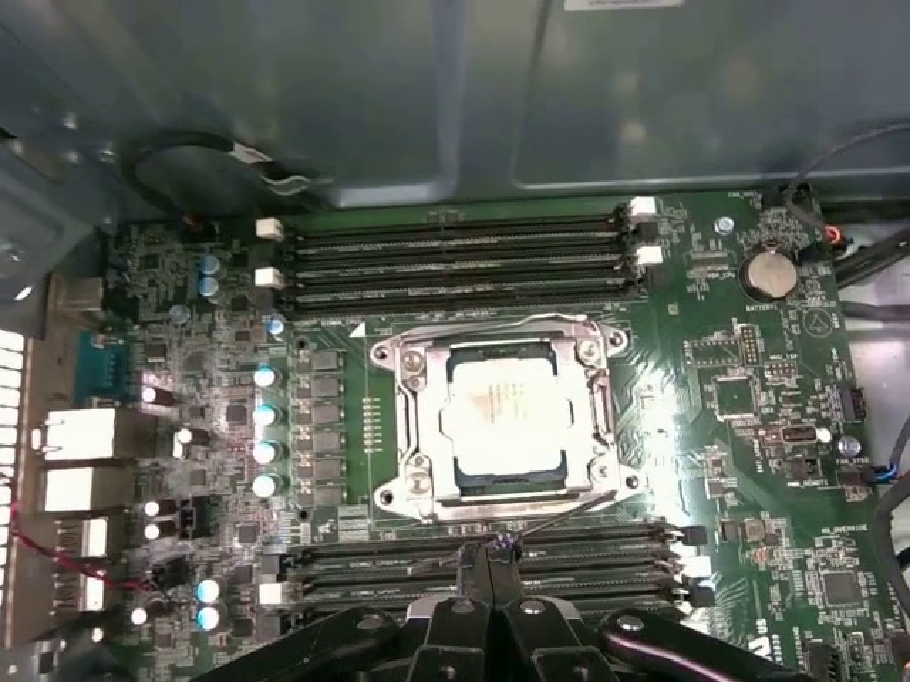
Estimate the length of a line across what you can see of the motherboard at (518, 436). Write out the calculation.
Actual size ≈ 28.3 cm
Opposite edges: (147, 437), (863, 436)
Size in the image = √((863 - 147)² + (437 - 436)²) = 716 px
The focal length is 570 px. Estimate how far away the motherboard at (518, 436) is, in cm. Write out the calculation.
Distance from the camera = focal length · actual size / size in the image = 570 · 28.3 / 716 = 22.5 cm
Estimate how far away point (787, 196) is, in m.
0.237
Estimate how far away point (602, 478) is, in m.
0.213
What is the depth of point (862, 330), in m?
0.246
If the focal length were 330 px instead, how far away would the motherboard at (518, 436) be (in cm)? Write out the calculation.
Distance from the camera = focal length · actual size / size in the image = 330 · 28.3 / 716 = 13.0 cm
